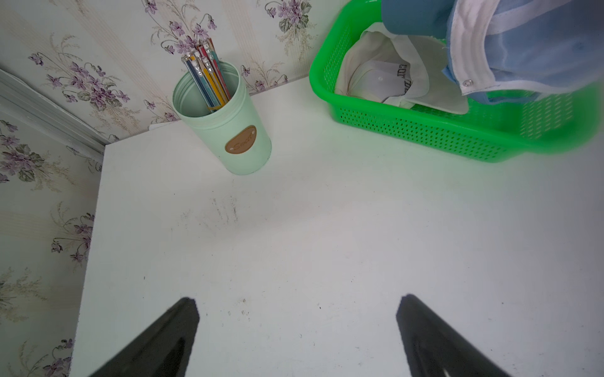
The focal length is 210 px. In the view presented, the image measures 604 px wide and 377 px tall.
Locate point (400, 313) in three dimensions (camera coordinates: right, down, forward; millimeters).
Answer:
(46, 53, 95)

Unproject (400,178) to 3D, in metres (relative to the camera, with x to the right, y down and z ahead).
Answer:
(0.174, -0.011, 0.362)

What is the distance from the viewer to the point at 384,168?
373 millimetres

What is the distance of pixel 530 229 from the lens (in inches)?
11.91

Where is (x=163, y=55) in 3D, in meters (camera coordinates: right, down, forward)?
(-0.267, -0.243, 0.421)

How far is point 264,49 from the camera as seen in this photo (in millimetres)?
456

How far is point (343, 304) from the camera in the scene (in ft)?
1.000

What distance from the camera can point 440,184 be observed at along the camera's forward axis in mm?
347

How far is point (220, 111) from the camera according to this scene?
277mm

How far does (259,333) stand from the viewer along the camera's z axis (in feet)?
1.013

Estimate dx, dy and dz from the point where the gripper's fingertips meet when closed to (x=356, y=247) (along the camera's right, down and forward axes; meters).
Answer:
(0.092, 0.040, 0.236)

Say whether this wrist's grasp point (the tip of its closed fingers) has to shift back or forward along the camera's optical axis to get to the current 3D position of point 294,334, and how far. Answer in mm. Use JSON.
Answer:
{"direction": "forward", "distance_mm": 206}

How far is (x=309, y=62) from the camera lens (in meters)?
0.501

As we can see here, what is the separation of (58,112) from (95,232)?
0.249 m

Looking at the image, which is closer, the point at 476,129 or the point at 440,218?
the point at 476,129

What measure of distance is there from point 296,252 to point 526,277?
0.314 m

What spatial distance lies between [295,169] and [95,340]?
421mm

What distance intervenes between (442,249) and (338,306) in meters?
0.172

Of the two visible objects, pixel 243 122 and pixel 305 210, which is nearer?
pixel 243 122

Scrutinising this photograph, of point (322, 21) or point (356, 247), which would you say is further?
point (322, 21)

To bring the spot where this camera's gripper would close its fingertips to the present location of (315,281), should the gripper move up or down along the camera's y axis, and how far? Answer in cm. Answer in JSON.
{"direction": "down", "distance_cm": 8.7}

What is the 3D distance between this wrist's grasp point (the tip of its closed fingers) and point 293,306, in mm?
249

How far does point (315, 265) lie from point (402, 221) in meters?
0.151

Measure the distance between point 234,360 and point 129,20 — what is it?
54.4cm

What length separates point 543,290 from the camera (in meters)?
0.274
